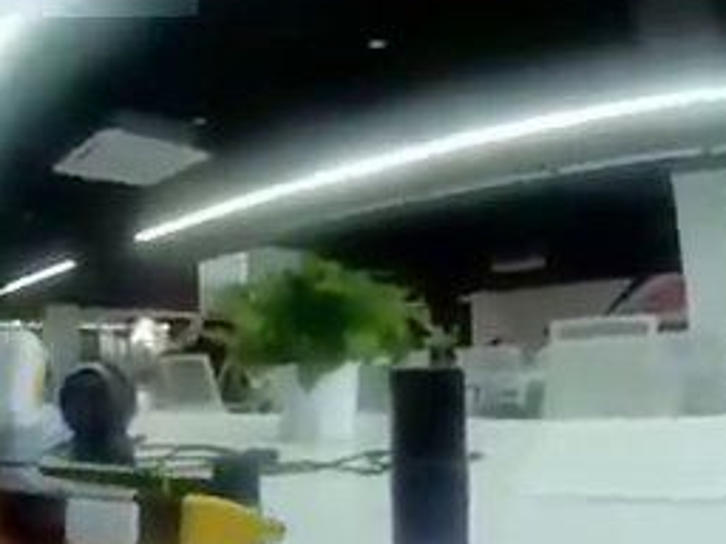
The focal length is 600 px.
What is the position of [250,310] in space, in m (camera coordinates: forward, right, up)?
(0.960, -0.180, -0.061)

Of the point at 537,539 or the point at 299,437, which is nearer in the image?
the point at 537,539

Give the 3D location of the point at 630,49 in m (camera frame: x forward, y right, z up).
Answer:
(3.114, 1.559, 1.332)

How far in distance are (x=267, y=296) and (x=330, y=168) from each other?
11.560 feet

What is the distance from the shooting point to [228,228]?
16.549ft

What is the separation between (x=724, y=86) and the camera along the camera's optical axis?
10.651 ft

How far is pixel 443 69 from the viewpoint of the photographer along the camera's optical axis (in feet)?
11.09

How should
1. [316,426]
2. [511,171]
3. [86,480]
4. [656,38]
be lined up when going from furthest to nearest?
[511,171], [656,38], [316,426], [86,480]

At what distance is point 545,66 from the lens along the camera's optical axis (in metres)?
3.33

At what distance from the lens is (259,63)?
3.24 meters

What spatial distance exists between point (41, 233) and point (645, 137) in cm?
512.8

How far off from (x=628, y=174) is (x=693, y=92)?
1.54 m

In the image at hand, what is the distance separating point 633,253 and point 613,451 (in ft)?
15.52

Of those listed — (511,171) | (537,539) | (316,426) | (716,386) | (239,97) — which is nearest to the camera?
(537,539)

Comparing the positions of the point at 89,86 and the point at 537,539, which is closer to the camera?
the point at 537,539

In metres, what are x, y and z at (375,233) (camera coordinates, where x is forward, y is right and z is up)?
(5.483, 0.118, 0.349)

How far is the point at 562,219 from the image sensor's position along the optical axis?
519.6 centimetres

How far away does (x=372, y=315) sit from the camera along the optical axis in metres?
0.94

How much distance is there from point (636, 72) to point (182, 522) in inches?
150.53

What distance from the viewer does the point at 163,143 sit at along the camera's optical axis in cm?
374.8

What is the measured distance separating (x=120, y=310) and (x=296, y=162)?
79.08 inches

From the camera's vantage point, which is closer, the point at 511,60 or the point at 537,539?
the point at 537,539

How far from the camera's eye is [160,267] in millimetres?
4987
